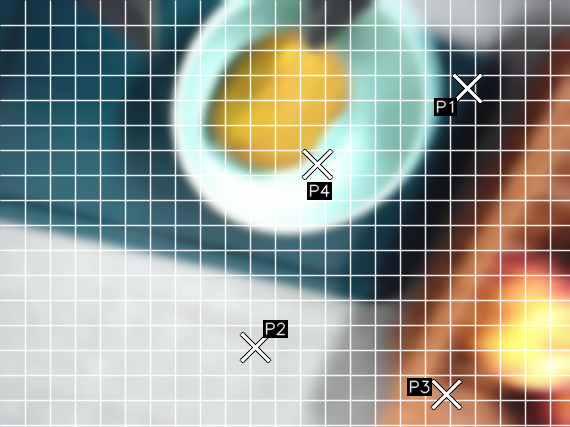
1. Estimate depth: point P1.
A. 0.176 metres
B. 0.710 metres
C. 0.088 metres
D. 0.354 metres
D
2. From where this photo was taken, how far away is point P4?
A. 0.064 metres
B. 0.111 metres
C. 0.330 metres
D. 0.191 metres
C
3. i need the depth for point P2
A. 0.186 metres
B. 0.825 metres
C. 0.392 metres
C
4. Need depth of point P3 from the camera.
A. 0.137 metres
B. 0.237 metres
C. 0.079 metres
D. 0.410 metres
D
